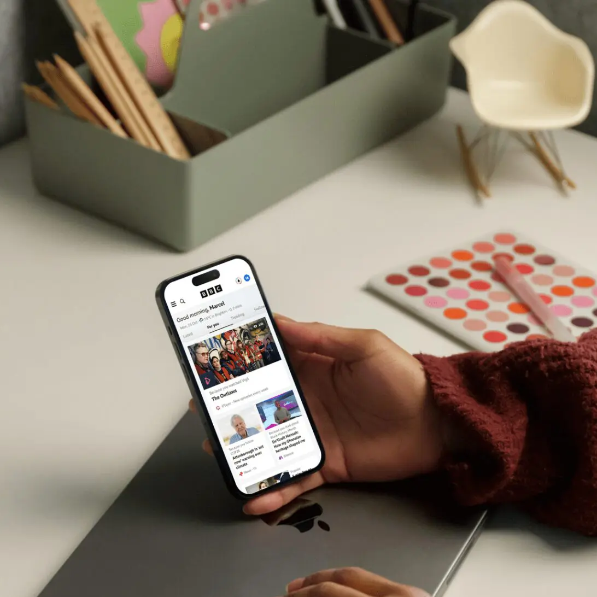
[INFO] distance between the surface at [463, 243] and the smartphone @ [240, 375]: 31.7 cm
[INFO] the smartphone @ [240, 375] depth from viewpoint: 96.8 cm
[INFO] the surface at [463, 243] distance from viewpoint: 122.3 cm
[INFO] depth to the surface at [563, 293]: 115.4 cm
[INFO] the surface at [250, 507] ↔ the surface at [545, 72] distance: 57.8 cm
